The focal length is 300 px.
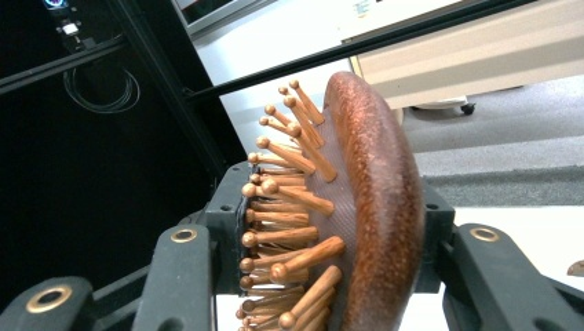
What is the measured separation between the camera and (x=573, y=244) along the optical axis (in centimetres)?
28.3

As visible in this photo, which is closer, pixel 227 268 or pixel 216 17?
pixel 227 268

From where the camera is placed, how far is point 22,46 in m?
1.029

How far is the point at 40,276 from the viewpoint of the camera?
1.060 meters

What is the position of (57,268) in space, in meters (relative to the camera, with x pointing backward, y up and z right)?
(-1.096, -0.379, -0.864)

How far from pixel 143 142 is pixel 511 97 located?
189.2cm

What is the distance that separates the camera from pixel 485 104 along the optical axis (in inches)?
64.89

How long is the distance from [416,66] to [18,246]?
62.37 inches

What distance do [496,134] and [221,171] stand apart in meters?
1.336

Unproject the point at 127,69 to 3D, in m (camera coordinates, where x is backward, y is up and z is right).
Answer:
(-1.293, 0.416, -0.712)

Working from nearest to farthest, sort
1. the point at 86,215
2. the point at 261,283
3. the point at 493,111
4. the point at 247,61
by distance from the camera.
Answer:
the point at 261,283, the point at 86,215, the point at 247,61, the point at 493,111

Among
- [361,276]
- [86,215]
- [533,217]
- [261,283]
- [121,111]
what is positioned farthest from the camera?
[121,111]

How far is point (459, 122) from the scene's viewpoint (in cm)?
160.9

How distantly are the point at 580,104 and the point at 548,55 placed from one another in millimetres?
579

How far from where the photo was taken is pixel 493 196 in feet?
3.674

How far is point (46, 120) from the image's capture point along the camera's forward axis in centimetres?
108.5

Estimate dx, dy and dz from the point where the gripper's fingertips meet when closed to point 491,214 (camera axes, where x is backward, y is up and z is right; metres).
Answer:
(-0.235, -0.051, 0.225)

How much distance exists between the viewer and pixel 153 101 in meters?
1.361

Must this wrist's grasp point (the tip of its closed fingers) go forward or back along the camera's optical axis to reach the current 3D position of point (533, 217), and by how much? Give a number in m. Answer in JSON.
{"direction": "forward", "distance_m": 0.212}

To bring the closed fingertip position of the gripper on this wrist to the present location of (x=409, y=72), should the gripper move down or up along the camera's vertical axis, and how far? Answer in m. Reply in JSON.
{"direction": "up", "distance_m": 0.381}

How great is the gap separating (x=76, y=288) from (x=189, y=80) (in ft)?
4.615

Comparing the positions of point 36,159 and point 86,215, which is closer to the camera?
point 36,159

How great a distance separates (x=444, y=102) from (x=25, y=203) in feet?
6.379

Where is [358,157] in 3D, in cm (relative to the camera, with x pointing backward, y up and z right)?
(-6.5, 0.2, 1.5)

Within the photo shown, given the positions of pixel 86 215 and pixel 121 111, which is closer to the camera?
pixel 86 215

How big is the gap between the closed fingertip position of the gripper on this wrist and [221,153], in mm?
1446

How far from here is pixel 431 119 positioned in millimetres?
1749
